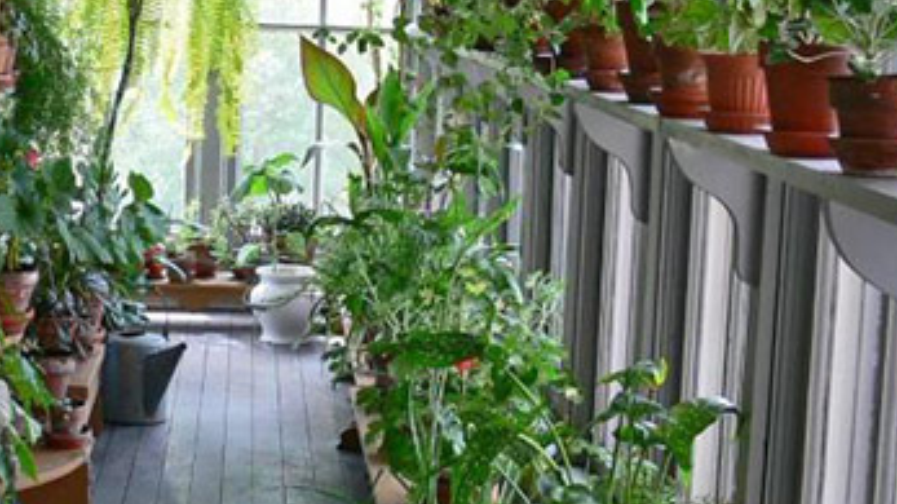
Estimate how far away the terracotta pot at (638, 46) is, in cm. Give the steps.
Edges: (627, 1), (637, 103)
Real span ≈ 16.3 cm
Span in the image = √((637 - 627)² + (103 - 1)²) = 102 px
Focal length ≈ 1930 px
Distance from the camera = focal length × real span / span in the image = 1930 × 16.3 / 102 = 308.4 cm
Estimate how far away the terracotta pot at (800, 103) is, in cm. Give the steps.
Edges: (806, 46), (806, 158)
Real span ≈ 13.1 cm
Span in the image = 158 - 46 = 112 px
Distance from the camera = focal length × real span / span in the image = 1930 × 13.1 / 112 = 225.7 cm
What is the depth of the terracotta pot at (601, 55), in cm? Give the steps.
Edges: (600, 26), (607, 93)
Real span ≈ 12.1 cm
Span in the image = √((607 - 600)² + (93 - 26)²) = 67 px
Distance from the camera = focal length × real span / span in the image = 1930 × 12.1 / 67 = 348.6 cm
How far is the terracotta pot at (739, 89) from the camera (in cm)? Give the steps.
Edges: (734, 53), (734, 135)
Real span ≈ 10.8 cm
Span in the image = 135 - 53 = 82 px
Distance from the camera = focal length × real span / span in the image = 1930 × 10.8 / 82 = 254.2 cm
